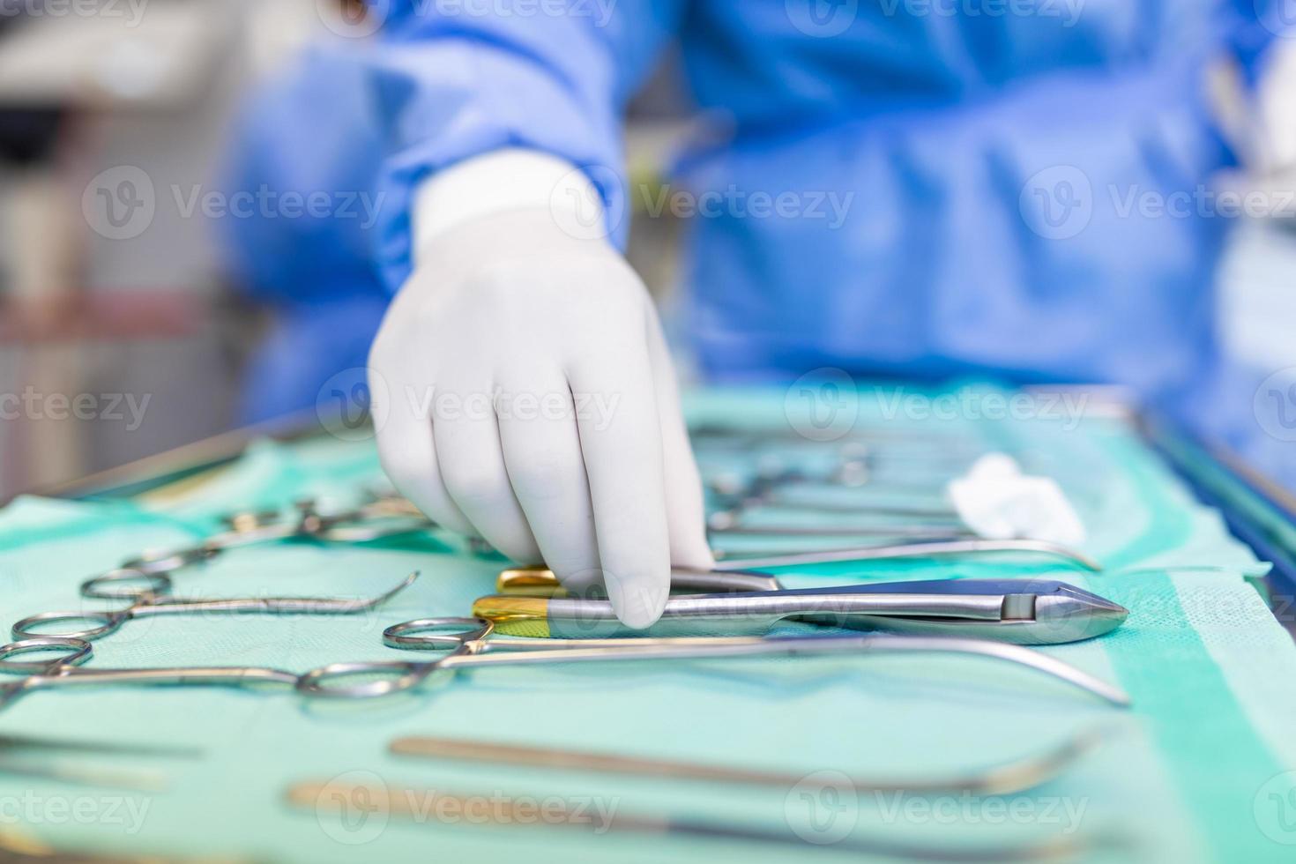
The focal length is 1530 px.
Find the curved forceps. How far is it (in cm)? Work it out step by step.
Pixel: (576, 651)
Endpoints: (297, 683), (1120, 689)
Apparent size = sqrt((1120 - 297)**2 + (689 - 683)**2) = 823 px
True size ~ 22.0 cm
Distance from the camera = focal length * true size / apparent size = 1530 * 22.0 / 823 = 40.9 cm
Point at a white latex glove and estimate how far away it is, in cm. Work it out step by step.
Pixel: (537, 389)
Endpoints: (447, 179), (637, 626)
Apparent size = sqrt((637 - 447)**2 + (626 - 179)**2) = 486 px
True size ~ 14.9 cm
Distance from the camera = focal length * true size / apparent size = 1530 * 14.9 / 486 = 46.9 cm
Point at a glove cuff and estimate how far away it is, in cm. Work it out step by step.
Pixel: (499, 192)
Endpoints: (413, 206), (587, 178)
Apparent size = sqrt((587 - 413)**2 + (206 - 178)**2) = 176 px
True size ~ 6.4 cm
Distance from the camera = focal length * true size / apparent size = 1530 * 6.4 / 176 = 55.6 cm
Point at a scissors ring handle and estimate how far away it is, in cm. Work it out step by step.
Pixel: (368, 688)
Endpoints: (295, 685), (440, 665)
Apparent size = sqrt((440 - 295)**2 + (685 - 665)**2) = 146 px
True size ~ 3.8 cm
Distance from the camera = focal length * true size / apparent size = 1530 * 3.8 / 146 = 39.8 cm
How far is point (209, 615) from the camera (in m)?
0.465
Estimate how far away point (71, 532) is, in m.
0.554
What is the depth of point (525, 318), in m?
0.469
